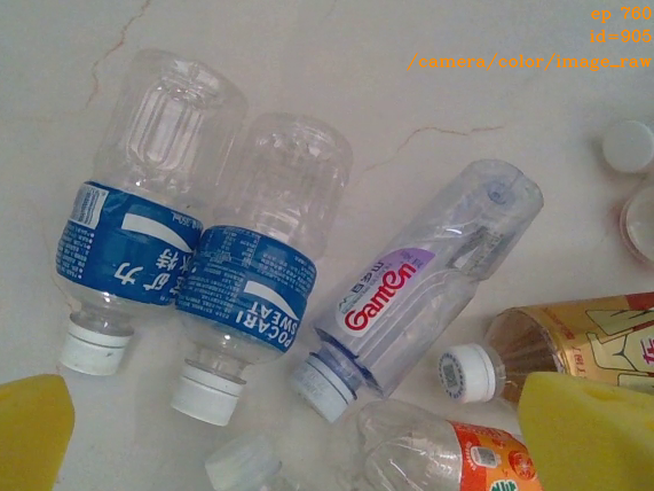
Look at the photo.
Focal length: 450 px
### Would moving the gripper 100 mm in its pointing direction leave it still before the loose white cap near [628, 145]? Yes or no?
yes

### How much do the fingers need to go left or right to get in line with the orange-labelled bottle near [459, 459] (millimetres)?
right by 78 mm

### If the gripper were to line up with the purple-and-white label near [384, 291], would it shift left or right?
right

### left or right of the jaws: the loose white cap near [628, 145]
right

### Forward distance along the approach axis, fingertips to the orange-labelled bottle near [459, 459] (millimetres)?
72 mm

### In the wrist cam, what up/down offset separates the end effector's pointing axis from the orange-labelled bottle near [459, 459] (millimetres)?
down by 114 mm

